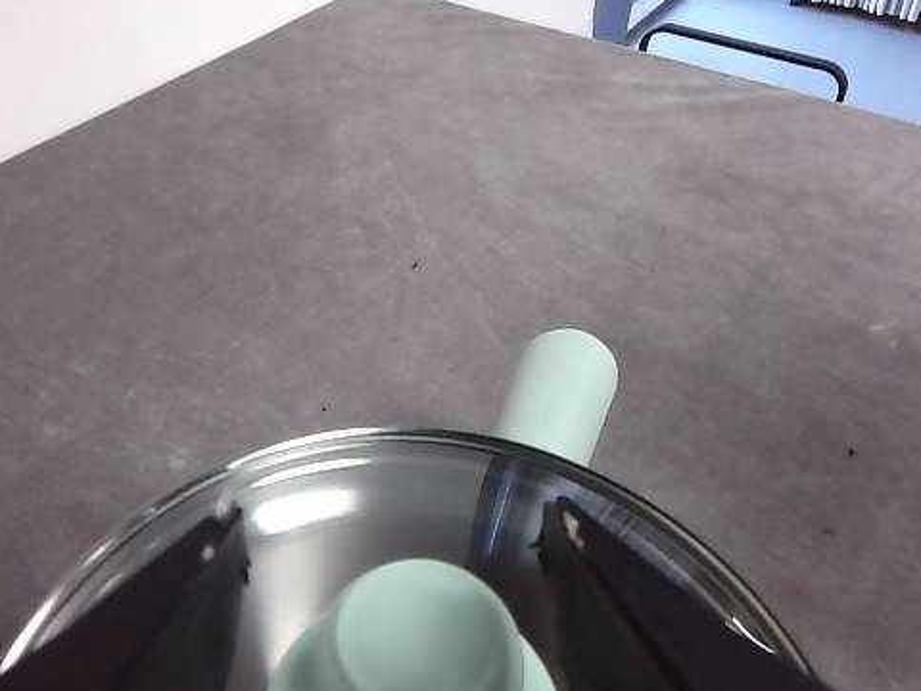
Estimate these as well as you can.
State the distance between the gripper fingertips and the knob. Answer: around 2.2 cm
